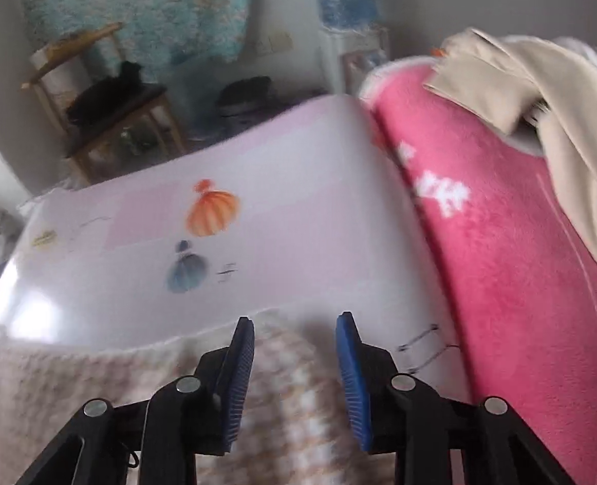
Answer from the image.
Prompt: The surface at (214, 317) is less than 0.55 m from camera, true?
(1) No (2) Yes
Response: 2

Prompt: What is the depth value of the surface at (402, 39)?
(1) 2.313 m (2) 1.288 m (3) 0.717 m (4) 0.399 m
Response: 2

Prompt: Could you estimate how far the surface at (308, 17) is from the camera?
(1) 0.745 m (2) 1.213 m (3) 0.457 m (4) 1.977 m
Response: 2

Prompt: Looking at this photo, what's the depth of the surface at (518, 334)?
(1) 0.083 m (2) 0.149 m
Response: 2

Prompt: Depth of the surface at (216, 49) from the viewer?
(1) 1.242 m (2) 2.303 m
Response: 1

